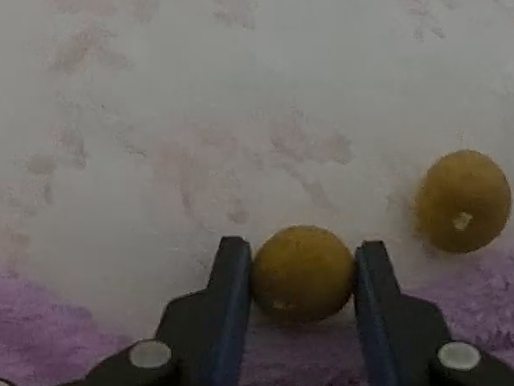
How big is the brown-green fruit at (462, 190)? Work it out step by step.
Real size ~ 2.7 cm
Opposite edges: (462, 150), (462, 252)
Apparent size = 252 - 150 = 102 px
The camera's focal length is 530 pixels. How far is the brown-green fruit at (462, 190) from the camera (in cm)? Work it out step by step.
Distance from the camera = focal length * real size / apparent size = 530 * 2.7 / 102 = 14.0 cm
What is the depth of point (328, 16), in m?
0.157
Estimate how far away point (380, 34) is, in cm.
16.0
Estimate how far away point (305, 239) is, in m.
0.114
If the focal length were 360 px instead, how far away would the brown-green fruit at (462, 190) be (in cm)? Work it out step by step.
Distance from the camera = focal length * real size / apparent size = 360 * 2.7 / 102 = 9.5 cm
